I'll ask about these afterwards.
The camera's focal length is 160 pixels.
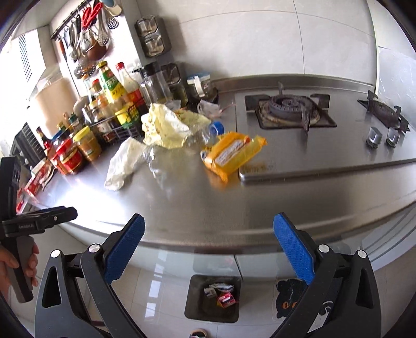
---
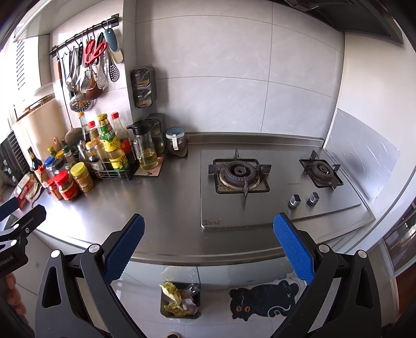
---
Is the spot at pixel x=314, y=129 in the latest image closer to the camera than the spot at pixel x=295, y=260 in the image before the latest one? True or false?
false
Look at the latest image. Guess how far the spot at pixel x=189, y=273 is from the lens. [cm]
52.9 centimetres
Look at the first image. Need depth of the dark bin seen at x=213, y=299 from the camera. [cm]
53.4 centimetres
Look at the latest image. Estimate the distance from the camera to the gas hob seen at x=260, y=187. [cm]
55.2 centimetres
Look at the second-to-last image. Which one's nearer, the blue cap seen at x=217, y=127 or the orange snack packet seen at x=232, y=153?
the orange snack packet
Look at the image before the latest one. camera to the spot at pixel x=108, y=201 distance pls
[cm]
28.1 centimetres
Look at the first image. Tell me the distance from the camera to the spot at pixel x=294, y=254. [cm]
7.2 centimetres
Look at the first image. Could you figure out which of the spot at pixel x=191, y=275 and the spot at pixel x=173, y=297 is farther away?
the spot at pixel x=173, y=297
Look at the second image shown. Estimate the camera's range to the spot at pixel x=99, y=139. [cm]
49.2 centimetres
